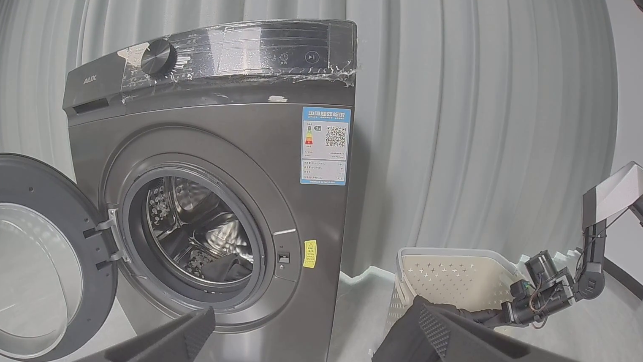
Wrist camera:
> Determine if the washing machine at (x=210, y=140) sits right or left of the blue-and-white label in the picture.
Left.
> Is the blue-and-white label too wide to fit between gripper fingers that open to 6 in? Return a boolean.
False
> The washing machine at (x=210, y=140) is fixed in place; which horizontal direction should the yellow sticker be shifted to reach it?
Left.
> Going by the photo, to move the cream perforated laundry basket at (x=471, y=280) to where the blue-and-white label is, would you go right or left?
Left.
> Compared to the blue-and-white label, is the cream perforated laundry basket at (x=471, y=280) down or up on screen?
Down.
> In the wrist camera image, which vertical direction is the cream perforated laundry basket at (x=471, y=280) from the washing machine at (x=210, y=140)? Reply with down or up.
Down.
